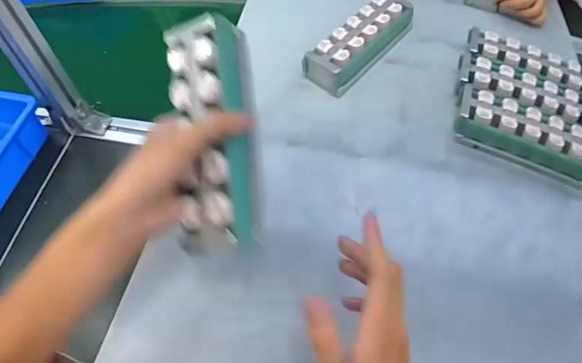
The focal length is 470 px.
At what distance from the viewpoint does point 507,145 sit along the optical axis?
523 millimetres

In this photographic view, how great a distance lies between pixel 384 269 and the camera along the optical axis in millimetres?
313

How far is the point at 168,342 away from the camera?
441mm

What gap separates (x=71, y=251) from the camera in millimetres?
310

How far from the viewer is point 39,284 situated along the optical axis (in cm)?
29.9

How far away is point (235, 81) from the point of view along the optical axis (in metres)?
0.387

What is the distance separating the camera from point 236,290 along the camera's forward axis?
47.0 cm
